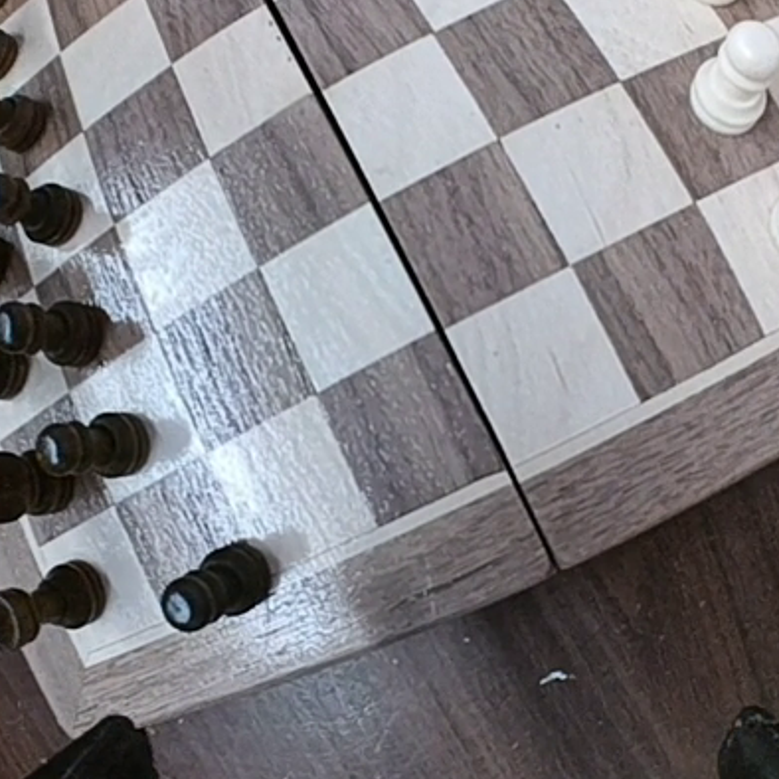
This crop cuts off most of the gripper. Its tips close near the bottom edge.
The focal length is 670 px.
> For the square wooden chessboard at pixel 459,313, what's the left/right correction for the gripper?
0.2 inches to the right
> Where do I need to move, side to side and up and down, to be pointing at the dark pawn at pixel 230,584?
1.6 inches to the left; 0.1 inches up
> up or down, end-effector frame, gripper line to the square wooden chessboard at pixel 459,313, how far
2.0 inches up
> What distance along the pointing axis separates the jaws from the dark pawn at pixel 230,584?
around 1.6 inches
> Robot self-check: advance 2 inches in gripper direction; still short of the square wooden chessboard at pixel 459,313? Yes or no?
yes
